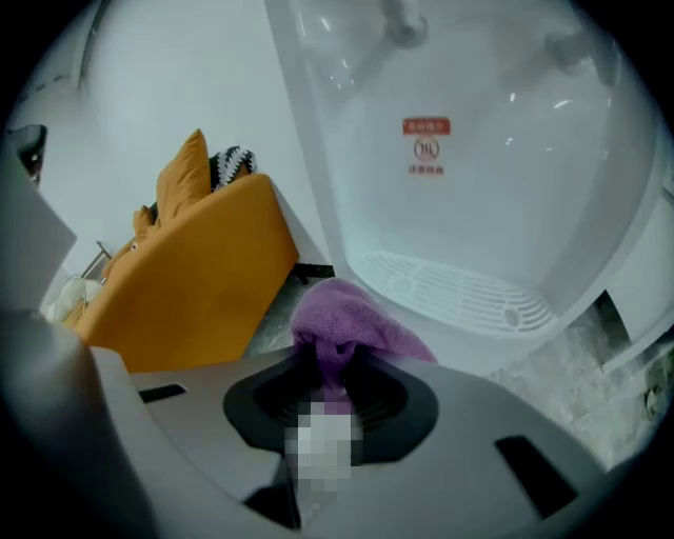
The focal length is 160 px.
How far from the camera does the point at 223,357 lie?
0.364 metres

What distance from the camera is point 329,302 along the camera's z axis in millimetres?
104

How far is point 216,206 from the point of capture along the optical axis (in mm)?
325

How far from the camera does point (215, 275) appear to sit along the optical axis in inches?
13.55

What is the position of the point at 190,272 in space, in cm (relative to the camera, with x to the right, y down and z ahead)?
(-33.4, 1.2, 28.0)

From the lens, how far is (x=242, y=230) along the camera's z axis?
41.4 cm

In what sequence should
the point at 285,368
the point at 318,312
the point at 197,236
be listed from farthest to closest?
1. the point at 197,236
2. the point at 318,312
3. the point at 285,368

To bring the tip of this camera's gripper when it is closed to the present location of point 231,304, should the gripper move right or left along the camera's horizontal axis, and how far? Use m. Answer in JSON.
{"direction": "left", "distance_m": 0.297}

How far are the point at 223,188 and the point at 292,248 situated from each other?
0.353 meters

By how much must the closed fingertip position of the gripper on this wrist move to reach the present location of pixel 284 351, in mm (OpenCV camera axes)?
(-25, -3, -21)

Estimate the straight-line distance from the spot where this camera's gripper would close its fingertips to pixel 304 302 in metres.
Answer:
0.032

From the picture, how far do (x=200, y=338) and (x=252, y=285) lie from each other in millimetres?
214

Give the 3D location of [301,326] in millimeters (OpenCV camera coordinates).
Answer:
(-24, 39, 97)

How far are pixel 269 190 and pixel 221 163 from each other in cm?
18.9

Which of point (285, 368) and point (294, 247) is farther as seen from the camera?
point (294, 247)

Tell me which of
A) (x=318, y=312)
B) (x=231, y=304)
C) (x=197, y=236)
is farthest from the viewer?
(x=231, y=304)

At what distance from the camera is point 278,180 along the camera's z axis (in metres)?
0.484

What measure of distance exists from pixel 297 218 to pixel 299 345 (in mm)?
552

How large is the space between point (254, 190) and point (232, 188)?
7.6 cm

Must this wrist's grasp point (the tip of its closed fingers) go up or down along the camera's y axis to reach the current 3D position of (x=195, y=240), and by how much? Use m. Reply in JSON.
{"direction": "up", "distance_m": 0.112}

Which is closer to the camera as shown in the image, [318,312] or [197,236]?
[318,312]

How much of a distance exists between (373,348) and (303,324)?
0.154 ft

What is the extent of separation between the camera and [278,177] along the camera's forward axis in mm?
476

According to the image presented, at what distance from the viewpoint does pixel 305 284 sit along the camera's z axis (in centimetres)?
74.2

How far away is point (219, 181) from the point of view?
1.342ft

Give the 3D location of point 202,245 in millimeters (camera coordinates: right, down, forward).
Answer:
(-319, -49, 305)
